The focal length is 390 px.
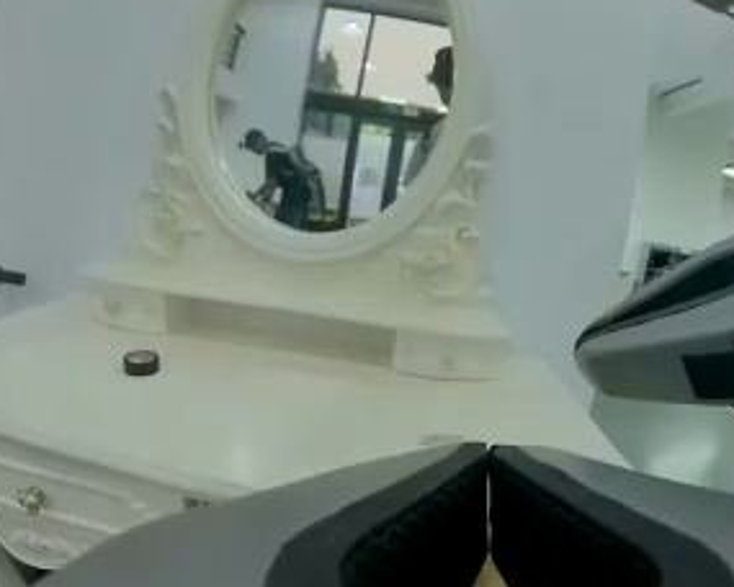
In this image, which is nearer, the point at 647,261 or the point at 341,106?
the point at 341,106

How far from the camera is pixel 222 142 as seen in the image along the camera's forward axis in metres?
0.729

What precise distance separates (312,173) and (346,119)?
11.9 centimetres

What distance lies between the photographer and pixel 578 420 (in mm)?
487

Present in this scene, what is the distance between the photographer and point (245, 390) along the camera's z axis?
1.777 feet

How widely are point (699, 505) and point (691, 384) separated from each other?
0.062m

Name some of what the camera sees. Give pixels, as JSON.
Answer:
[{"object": "mirror", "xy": [330, 104]}]

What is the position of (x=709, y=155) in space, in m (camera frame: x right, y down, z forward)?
(3.504, -1.427, 2.841)

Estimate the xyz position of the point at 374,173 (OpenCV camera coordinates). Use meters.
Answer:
(0.009, -0.223, 0.713)

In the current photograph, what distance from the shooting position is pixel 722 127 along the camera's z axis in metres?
2.734

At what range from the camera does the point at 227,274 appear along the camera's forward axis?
73.8 cm

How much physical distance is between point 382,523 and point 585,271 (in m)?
0.783

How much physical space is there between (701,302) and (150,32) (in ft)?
3.127

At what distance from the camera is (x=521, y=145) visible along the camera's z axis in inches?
25.88

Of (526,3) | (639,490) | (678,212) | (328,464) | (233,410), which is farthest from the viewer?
(678,212)

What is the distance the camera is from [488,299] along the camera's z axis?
697 millimetres

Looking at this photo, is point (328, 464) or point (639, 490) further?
point (328, 464)

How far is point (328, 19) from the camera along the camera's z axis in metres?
0.659
